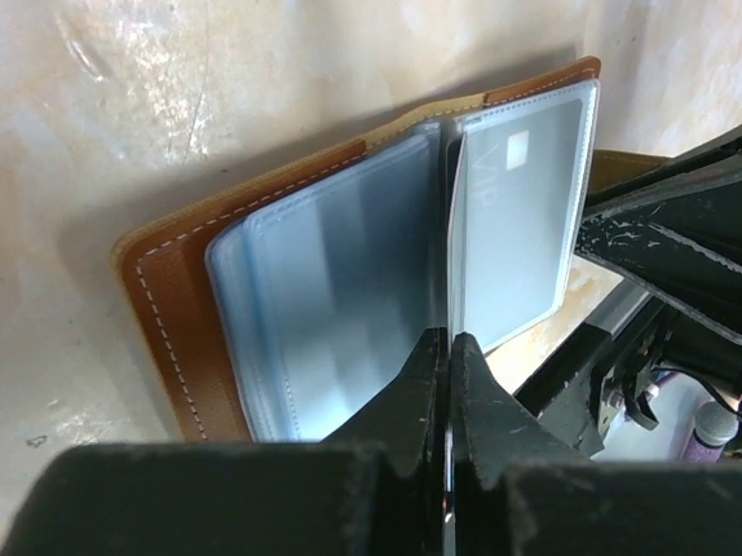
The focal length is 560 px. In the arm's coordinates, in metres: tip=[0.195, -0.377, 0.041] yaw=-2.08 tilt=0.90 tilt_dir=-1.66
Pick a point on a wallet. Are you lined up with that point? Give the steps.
Wallet: at (402, 235)
Spot straight below the gripper: (405, 325)
Error right in the picture ≈ 0.001 m
Error up in the picture ≈ 0.028 m
Picture right, in the arm's axes = (cos(yaw), sin(yaw)) = (cos(-2.08), sin(-2.08)) = (-0.487, -0.873)
Picture up, in the arm's axes = (-sin(yaw), cos(yaw)) = (0.873, -0.487)
Move = error right * picture right + error up * picture up = 0.001 * (-0.487, -0.873) + 0.028 * (0.873, -0.487) = (0.024, -0.015) m
New position = tip + move = (0.195, -0.377) + (0.024, -0.015) = (0.219, -0.392) m
Length of the move = sqrt(0.024^2 + (-0.015)^2) = 0.028 m
Lined up (within 0.02 m)? 0.028 >= 0.02, so no
